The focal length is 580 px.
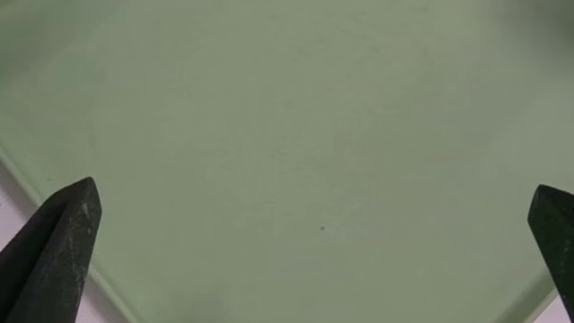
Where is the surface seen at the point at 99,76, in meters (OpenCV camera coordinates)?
(-0.087, -0.039, 0.270)

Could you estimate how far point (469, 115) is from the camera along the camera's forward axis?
0.955 feet

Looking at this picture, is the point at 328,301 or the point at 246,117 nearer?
the point at 328,301

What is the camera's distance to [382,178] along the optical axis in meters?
0.269

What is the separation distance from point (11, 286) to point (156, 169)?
16.9cm

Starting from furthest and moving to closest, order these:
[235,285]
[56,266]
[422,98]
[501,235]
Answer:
[422,98], [501,235], [235,285], [56,266]

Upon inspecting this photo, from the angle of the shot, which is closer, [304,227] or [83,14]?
[304,227]

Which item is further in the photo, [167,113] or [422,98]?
[422,98]

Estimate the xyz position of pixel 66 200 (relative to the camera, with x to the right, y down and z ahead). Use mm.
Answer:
(-42, 8, 109)

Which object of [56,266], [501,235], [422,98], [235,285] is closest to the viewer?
[56,266]

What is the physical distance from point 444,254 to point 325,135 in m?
0.076

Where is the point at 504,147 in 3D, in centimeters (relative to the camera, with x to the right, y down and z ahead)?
(10.5, -0.6, 28.6)

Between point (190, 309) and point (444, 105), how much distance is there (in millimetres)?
157

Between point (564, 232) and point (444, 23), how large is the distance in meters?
0.224

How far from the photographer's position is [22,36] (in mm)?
273

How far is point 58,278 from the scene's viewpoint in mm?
95

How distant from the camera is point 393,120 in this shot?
11.15 inches

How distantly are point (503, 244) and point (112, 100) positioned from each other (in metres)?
0.190

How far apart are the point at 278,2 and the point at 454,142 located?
113 millimetres

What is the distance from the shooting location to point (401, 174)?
0.271 meters

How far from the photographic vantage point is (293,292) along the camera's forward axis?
0.785ft

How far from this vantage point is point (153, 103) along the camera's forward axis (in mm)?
268

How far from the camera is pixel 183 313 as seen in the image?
0.751ft
